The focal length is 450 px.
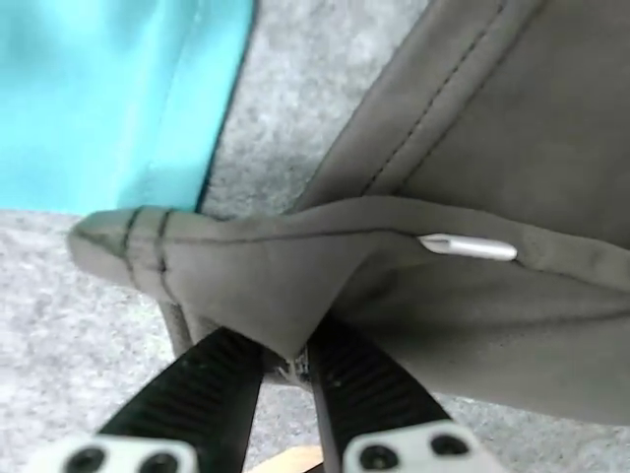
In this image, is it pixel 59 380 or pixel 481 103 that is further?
pixel 59 380

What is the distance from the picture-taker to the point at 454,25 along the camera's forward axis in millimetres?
84

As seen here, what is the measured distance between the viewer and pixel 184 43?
0.273 ft

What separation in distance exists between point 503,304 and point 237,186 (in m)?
0.076

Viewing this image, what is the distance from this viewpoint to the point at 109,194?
97mm

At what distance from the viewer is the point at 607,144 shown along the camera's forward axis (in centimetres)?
9.9

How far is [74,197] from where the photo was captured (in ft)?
0.318

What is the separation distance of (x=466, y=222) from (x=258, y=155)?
50 millimetres

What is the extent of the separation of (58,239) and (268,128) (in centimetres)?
5.8

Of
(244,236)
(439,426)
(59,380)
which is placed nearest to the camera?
(439,426)

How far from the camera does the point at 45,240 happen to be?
0.353 feet

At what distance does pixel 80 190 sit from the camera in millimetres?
96

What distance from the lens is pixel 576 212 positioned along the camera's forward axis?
0.355ft

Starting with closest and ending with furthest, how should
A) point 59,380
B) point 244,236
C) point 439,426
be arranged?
point 439,426 < point 244,236 < point 59,380

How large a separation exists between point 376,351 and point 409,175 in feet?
0.133

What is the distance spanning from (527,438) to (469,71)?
130 mm

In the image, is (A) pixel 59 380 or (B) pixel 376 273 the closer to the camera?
(B) pixel 376 273

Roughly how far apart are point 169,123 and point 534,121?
0.076 m

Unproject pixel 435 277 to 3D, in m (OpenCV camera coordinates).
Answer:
(0.033, 0.011, 0.114)

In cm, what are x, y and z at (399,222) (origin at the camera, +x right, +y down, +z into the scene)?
(2.1, -0.2, 10.0)

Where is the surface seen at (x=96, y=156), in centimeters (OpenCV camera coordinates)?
(-4.2, -1.6, 9.2)

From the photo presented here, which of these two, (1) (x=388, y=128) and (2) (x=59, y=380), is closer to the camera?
(1) (x=388, y=128)

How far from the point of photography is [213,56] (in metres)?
0.085
